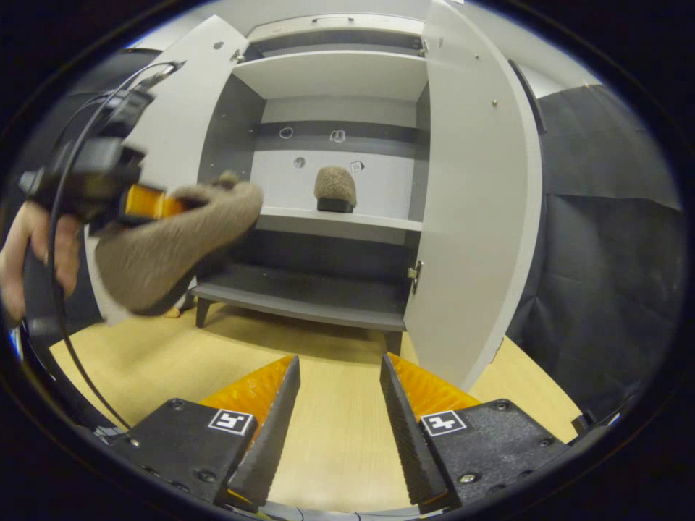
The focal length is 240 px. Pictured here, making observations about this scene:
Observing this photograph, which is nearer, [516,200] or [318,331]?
[516,200]

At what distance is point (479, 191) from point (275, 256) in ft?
2.00

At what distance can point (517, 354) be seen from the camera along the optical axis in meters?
0.48

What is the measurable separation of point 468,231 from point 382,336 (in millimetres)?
439

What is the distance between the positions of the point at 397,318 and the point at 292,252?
0.39m

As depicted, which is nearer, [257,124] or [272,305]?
[272,305]

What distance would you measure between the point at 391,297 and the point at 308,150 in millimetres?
514

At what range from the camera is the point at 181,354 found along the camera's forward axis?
14.14 inches

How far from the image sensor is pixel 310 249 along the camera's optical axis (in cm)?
66.9

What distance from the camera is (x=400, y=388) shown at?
10.0cm

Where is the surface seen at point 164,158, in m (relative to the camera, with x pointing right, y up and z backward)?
(-0.324, 0.212, -0.277)

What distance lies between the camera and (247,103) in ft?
1.56

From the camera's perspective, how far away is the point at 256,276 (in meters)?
0.57

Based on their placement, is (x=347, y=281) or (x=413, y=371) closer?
(x=413, y=371)

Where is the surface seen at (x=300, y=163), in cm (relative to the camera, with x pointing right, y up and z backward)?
(-13.3, 32.3, -61.3)

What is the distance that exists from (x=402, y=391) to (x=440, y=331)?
0.17 m

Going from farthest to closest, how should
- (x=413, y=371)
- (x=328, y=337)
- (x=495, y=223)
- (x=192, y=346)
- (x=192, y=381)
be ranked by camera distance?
(x=328, y=337), (x=192, y=346), (x=192, y=381), (x=495, y=223), (x=413, y=371)

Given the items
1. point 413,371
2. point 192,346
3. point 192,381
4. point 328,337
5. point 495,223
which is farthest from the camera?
point 328,337

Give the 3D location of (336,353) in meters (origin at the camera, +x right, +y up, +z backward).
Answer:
(-0.024, -0.233, -0.475)

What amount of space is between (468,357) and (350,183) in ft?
1.05

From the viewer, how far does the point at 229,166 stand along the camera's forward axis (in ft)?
1.65

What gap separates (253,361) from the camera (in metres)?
0.40

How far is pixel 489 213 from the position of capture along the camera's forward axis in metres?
0.17
